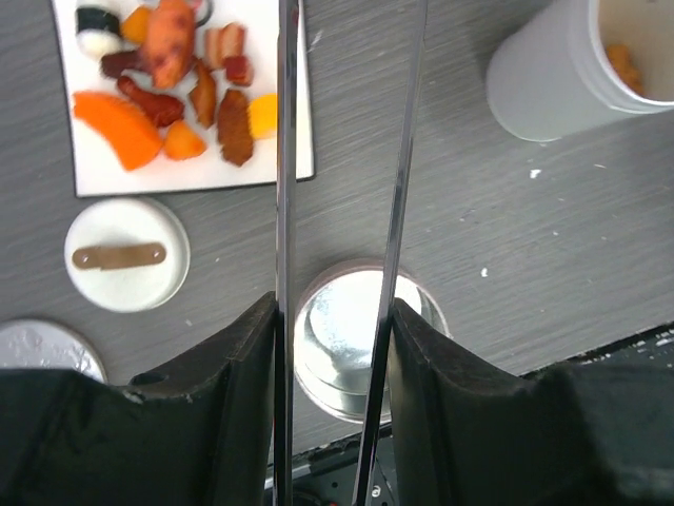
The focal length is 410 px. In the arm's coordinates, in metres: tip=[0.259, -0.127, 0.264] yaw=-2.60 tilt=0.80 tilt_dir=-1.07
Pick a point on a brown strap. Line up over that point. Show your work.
Brown strap: pixel (95, 257)
Spot straight below the gripper: (324, 251)
Offset right in the picture: about -0.204 m
Offset up in the picture: about -0.005 m
Picture right, in the arm's axes = (cos(yaw), sin(yaw)) = (cos(-2.60), sin(-2.60)) = (-0.857, -0.516)
Picture up, in the arm's axes = (-sin(yaw), cos(yaw)) = (0.516, -0.857)
Move = offset right * picture right + offset up * picture up = -0.204 * (-0.857, -0.516) + (-0.005) * (0.516, -0.857) = (0.172, 0.110) m
New position = tip + move = (0.259, -0.127) + (0.172, 0.110) = (0.431, -0.017) m
Distance to move = sqrt(0.172^2 + 0.110^2) = 0.204 m
Already lined up (within 0.02 m)? 0.204 >= 0.02, so no
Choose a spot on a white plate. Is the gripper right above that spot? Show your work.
White plate: pixel (99, 173)
Spot straight below the gripper: (324, 251)
Offset right in the picture: about -0.200 m
Offset up in the picture: about 0.070 m
Picture right, in the arm's axes = (cos(yaw), sin(yaw)) = (cos(-2.60), sin(-2.60)) = (-0.857, -0.516)
Picture up, in the arm's axes = (-sin(yaw), cos(yaw)) = (0.516, -0.857)
Move = offset right * picture right + offset up * picture up = -0.200 * (-0.857, -0.516) + 0.070 * (0.516, -0.857) = (0.208, 0.043) m
New position = tip + move = (0.259, -0.127) + (0.208, 0.043) = (0.467, -0.084) m
Distance to move = sqrt(0.208^2 + 0.043^2) = 0.212 m
Lined up (within 0.02 m)? 0.212 >= 0.02, so no
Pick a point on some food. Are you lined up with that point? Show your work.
Food: pixel (113, 116)
Spot straight below the gripper: (324, 251)
Offset right in the picture: about -0.179 m
Offset up in the picture: about 0.116 m
Picture right, in the arm's axes = (cos(yaw), sin(yaw)) = (cos(-2.60), sin(-2.60)) = (-0.857, -0.516)
Picture up, in the arm's axes = (-sin(yaw), cos(yaw)) = (0.516, -0.857)
Move = offset right * picture right + offset up * picture up = -0.179 * (-0.857, -0.516) + 0.116 * (0.516, -0.857) = (0.213, -0.007) m
New position = tip + move = (0.259, -0.127) + (0.213, -0.007) = (0.472, -0.134) m
Distance to move = sqrt(0.213^2 + (-0.007)^2) = 0.213 m
Lined up (within 0.02 m)? 0.213 >= 0.02, so no
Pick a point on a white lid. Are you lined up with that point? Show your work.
White lid: pixel (116, 221)
Spot straight below the gripper: (324, 251)
Offset right in the picture: about -0.185 m
Offset up in the picture: about 0.027 m
Picture right, in the arm's axes = (cos(yaw), sin(yaw)) = (cos(-2.60), sin(-2.60)) = (-0.857, -0.516)
Picture up, in the arm's axes = (-sin(yaw), cos(yaw)) = (0.516, -0.857)
Move = offset right * picture right + offset up * picture up = -0.185 * (-0.857, -0.516) + 0.027 * (0.516, -0.857) = (0.172, 0.072) m
New position = tip + move = (0.259, -0.127) + (0.172, 0.072) = (0.431, -0.055) m
Distance to move = sqrt(0.172^2 + 0.072^2) = 0.186 m
Lined up (within 0.02 m)? 0.186 >= 0.02, so no
